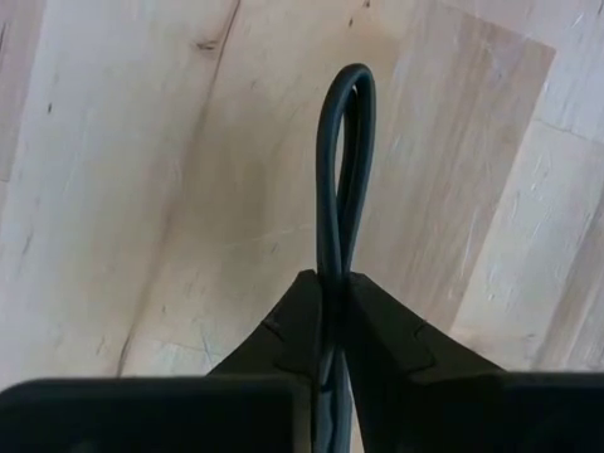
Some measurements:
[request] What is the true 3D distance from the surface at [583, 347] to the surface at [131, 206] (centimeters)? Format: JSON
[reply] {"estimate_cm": 15}
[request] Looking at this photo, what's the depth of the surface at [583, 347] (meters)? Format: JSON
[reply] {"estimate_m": 0.13}
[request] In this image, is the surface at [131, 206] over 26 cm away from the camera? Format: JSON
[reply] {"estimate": false}
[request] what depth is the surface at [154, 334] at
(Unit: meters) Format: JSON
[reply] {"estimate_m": 0.12}
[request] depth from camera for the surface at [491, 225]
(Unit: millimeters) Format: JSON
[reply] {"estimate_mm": 122}
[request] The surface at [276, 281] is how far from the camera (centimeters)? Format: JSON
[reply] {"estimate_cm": 12}
